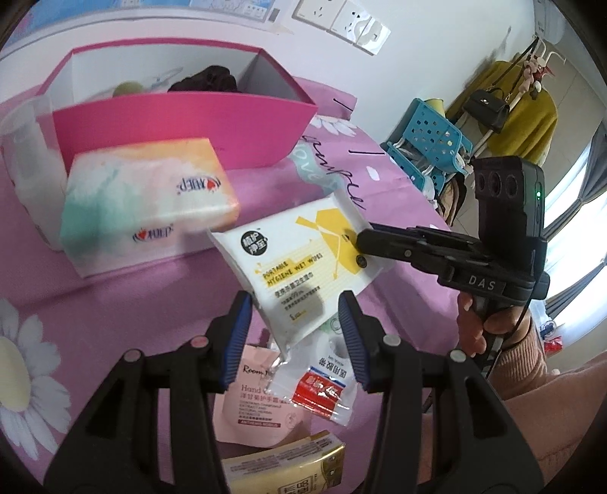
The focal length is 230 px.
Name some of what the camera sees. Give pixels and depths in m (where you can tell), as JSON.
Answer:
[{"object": "wipes pack", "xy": [299, 270], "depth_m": 0.139}, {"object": "pink pouch", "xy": [250, 410], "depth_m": 0.113}, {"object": "clear sachet", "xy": [318, 387]}, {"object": "pink box", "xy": [182, 125], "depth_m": 0.159}, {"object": "tissue pack", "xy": [144, 212], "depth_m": 0.116}]

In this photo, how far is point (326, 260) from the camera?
0.151 meters

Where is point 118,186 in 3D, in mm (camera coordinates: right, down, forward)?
(-110, -33, 113)

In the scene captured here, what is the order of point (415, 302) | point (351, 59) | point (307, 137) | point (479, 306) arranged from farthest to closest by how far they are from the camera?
1. point (351, 59)
2. point (307, 137)
3. point (415, 302)
4. point (479, 306)

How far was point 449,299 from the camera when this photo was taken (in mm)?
280

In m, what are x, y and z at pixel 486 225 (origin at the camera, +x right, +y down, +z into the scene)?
(0.171, -0.012, 0.155)

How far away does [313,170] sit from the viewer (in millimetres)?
312

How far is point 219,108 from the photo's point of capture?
16.3cm

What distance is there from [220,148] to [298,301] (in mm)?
163

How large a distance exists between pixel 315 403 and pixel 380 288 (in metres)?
0.143

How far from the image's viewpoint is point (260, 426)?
0.350 feet

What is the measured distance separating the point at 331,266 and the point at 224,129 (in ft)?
0.492

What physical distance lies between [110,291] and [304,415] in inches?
6.34

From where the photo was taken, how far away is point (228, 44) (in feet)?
0.761

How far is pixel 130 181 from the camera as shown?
0.389ft

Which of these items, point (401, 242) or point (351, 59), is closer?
point (401, 242)

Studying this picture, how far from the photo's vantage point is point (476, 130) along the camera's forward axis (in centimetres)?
76.5

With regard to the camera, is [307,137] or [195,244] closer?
[195,244]
